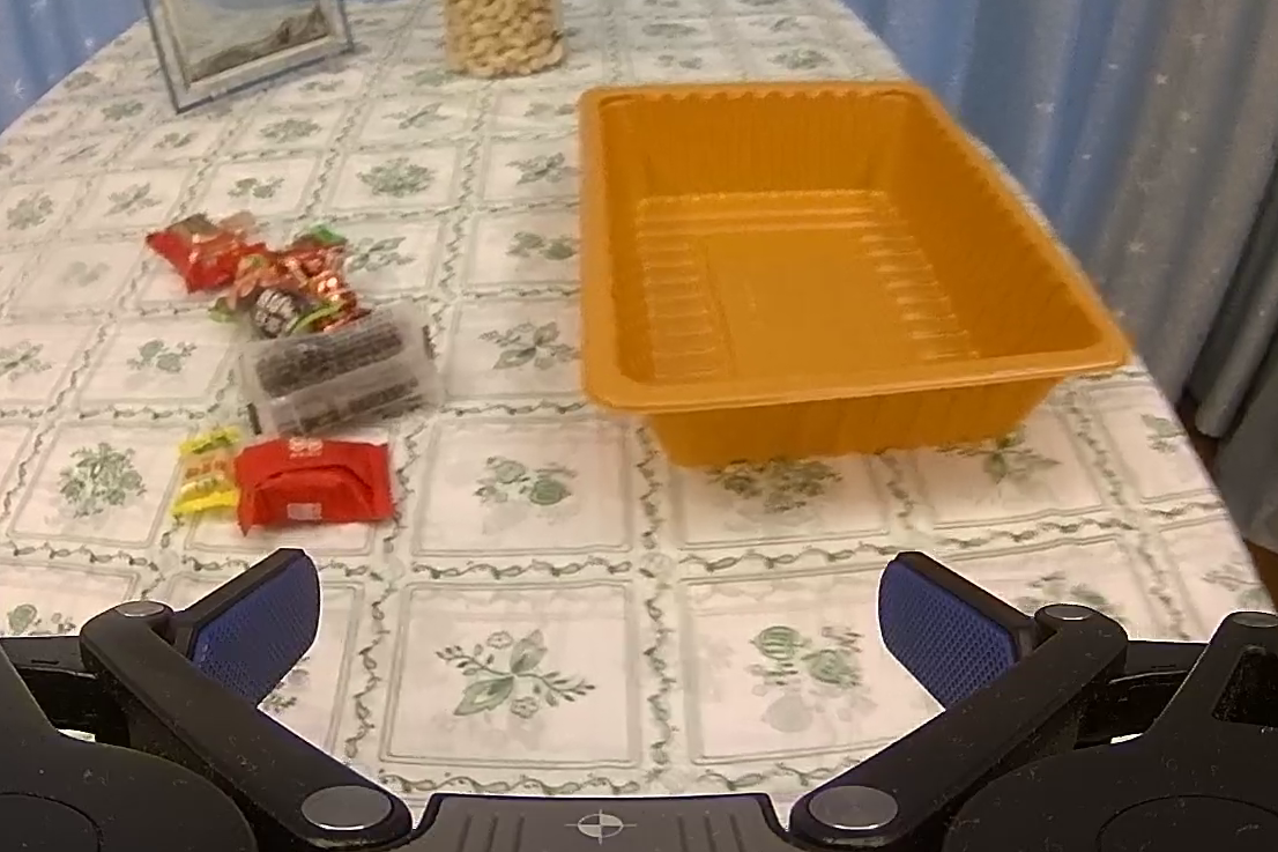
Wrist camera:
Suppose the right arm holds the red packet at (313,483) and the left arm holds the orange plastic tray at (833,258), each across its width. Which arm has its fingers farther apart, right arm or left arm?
Left arm
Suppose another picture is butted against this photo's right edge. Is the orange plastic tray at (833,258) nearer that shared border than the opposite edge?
Yes
